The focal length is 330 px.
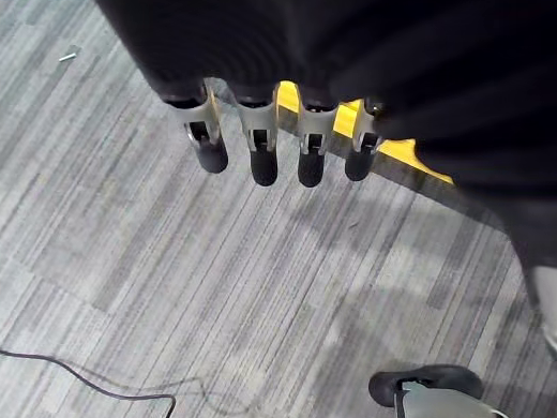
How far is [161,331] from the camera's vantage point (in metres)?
0.58

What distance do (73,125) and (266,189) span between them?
419mm

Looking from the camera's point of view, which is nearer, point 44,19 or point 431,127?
point 431,127

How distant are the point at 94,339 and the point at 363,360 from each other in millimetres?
473

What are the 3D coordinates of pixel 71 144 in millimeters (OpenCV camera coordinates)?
(-413, -127, 706)

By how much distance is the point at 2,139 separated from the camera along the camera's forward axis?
73.0 centimetres

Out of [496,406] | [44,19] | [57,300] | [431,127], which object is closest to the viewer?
[431,127]

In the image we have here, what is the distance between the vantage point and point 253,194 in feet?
2.08

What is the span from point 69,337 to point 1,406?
16.5cm

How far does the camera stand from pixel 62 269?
24.96 inches

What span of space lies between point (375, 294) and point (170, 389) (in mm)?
386

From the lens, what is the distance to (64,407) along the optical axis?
0.56 metres

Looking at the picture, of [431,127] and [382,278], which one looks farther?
[382,278]

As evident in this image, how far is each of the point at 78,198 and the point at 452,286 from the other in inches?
27.83

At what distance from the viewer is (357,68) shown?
0.06 metres

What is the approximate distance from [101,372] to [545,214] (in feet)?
2.23

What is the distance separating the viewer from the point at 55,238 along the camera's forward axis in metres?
0.65

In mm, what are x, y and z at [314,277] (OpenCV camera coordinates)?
(64, 121, 578)

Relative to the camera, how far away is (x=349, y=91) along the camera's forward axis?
0.226 feet

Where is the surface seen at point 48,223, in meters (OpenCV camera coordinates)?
(-0.438, 0.030, 0.661)

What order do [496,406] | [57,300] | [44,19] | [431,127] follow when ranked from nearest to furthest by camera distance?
[431,127] < [496,406] < [57,300] < [44,19]

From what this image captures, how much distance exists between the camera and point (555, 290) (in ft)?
0.28

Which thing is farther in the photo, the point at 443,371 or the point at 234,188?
the point at 234,188
